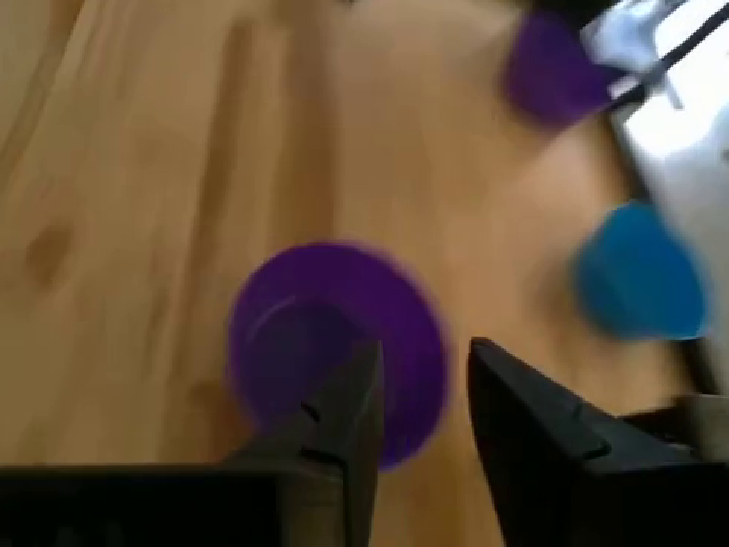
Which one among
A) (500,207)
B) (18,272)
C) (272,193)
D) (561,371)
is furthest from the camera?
(500,207)

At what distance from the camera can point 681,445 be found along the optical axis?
19.1 cm

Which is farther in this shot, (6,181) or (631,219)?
(631,219)

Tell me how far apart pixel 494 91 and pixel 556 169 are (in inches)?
3.86

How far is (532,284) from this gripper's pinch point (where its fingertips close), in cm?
29.8

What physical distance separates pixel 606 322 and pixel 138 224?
0.34m

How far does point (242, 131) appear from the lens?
331mm

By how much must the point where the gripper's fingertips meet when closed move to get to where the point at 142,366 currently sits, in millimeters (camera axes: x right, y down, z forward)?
(-123, 27, 134)

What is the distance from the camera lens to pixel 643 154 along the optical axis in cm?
52.1

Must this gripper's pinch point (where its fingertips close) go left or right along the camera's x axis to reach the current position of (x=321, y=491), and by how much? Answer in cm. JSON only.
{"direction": "left", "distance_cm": 1.9}

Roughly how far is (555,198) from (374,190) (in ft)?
0.62

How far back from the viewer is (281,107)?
355 mm

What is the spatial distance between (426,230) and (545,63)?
0.28 m

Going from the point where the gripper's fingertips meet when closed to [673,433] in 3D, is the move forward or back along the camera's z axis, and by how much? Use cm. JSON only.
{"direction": "forward", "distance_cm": 8.6}

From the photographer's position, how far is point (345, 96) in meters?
0.39

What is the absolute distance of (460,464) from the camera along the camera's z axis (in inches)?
11.42

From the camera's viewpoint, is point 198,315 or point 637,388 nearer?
point 198,315

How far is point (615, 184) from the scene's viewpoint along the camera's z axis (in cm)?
49.6

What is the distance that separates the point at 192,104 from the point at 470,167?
22.2 centimetres

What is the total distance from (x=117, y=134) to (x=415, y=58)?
0.27m

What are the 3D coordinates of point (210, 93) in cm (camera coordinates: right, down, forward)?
(-10.4, -12.1, 33.4)

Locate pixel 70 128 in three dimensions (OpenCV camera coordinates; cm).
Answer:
(-16.6, -8.2, 28.2)

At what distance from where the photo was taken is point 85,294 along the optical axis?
9.72 inches

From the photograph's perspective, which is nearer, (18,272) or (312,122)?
(18,272)

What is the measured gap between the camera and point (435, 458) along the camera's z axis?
28.5cm

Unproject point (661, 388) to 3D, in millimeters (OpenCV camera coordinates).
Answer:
(244, 94, 391)

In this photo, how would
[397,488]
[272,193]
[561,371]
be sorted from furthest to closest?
[561,371], [272,193], [397,488]
